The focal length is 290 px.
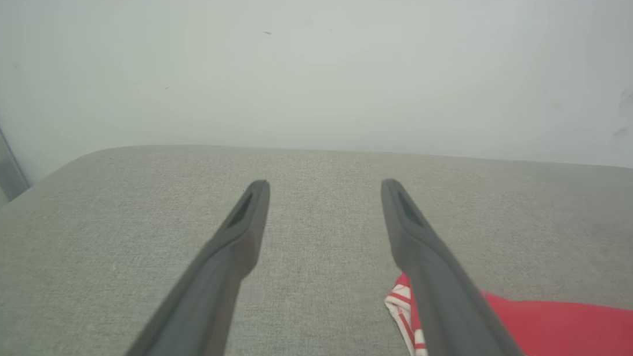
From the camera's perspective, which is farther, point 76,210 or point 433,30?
point 433,30

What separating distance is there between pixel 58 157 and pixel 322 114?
625mm

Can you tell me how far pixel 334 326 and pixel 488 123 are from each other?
59.1cm

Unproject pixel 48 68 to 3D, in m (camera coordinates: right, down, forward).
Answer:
(-0.539, -0.221, 0.569)

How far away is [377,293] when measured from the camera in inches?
9.37

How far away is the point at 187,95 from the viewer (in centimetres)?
59.2

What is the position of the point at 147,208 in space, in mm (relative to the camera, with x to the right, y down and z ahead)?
(-185, 33, 321)

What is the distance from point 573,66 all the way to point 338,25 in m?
0.502

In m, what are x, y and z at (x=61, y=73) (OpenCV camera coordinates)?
(-0.516, -0.210, 0.575)

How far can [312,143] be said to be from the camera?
0.635 metres

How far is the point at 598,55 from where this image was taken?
1.712 ft

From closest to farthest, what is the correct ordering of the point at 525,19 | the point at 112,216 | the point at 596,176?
the point at 112,216 < the point at 596,176 < the point at 525,19

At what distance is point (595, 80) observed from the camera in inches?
21.58

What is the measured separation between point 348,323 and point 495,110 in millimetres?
587

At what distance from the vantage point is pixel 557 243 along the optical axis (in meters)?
0.288

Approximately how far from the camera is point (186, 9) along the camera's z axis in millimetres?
507

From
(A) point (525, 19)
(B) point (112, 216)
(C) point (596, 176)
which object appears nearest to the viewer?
(B) point (112, 216)

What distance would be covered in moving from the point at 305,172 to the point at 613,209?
1.396ft

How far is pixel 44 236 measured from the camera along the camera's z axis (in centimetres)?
28.6

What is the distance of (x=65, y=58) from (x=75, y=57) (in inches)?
0.79

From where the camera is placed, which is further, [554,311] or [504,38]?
[504,38]

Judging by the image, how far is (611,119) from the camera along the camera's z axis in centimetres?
59.1

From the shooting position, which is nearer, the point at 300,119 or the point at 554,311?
the point at 554,311
